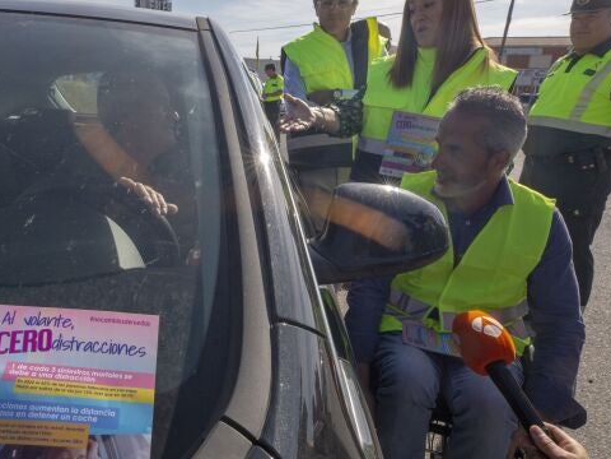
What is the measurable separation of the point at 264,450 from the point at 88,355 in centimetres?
29

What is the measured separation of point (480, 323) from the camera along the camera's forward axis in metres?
1.43

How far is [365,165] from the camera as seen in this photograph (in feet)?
10.1

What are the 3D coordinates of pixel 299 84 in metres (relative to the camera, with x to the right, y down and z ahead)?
(-0.03, -0.76, 3.35)

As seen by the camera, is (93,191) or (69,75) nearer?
(93,191)

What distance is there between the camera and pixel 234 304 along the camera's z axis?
1.03m

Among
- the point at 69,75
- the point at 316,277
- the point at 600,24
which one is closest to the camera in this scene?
the point at 316,277

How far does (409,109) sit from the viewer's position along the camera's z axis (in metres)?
2.82

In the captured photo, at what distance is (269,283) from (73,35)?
100 cm

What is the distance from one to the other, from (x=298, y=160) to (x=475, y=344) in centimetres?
202

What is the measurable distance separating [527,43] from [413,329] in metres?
67.9

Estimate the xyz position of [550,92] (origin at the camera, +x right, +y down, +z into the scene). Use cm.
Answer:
(137, -77, 362)

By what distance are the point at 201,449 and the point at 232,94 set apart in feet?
2.88

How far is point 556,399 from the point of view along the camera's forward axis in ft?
6.10

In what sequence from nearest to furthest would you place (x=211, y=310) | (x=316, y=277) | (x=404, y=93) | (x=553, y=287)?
1. (x=211, y=310)
2. (x=316, y=277)
3. (x=553, y=287)
4. (x=404, y=93)

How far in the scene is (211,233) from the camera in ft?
3.90

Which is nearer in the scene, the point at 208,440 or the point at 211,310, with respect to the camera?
the point at 208,440

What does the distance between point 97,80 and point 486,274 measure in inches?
49.9

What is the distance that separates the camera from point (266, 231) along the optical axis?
45.7 inches

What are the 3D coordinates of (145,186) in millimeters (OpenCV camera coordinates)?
(-339, -90, 1339)

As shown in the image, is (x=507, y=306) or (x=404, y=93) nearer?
(x=507, y=306)

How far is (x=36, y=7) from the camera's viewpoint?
1737 mm

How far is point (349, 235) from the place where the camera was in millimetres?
1295
